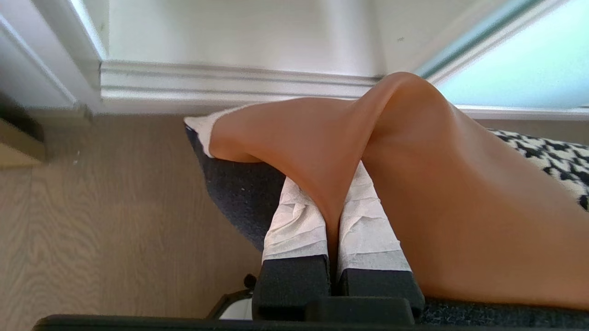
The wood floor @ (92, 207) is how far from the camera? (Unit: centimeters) 65.3 cm
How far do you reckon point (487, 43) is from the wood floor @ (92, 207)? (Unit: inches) 34.4 in
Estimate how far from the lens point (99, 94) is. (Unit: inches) 24.8 in
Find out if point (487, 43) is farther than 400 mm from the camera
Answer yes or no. yes
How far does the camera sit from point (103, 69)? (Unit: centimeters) 65.0 cm
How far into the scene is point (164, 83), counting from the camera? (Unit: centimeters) 69.7 cm
